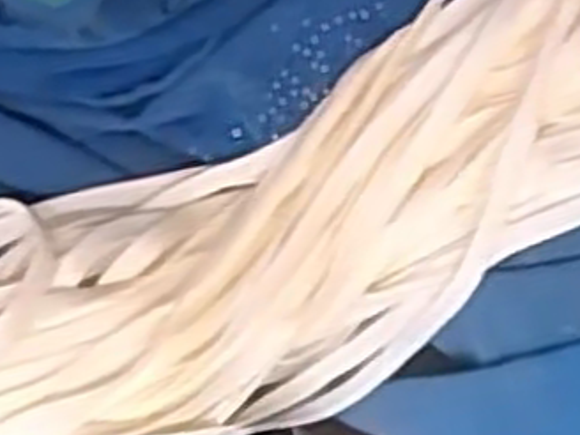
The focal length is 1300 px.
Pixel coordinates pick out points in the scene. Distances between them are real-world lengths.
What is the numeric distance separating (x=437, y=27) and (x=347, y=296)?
0.287 ft

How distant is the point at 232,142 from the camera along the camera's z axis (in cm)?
40.5

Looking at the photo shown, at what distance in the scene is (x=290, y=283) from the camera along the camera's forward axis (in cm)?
40.1

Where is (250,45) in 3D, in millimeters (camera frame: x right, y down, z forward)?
(-11, -50, 380)

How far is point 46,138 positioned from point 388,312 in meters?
0.118

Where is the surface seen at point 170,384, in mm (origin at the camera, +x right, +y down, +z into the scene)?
(-36, 51, 401)

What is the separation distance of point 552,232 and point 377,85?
0.069m

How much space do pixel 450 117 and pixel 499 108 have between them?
0.015m

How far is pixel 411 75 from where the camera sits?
1.277 feet

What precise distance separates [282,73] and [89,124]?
60 millimetres

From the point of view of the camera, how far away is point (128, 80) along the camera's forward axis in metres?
0.387

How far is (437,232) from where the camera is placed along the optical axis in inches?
15.57

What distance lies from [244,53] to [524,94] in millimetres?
83

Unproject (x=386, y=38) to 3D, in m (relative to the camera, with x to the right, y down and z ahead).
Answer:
(0.029, -0.054, 0.393)

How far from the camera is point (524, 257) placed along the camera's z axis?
387mm

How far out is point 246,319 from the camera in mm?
400

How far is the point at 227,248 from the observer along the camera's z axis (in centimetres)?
39.9

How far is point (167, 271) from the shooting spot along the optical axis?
0.397 metres
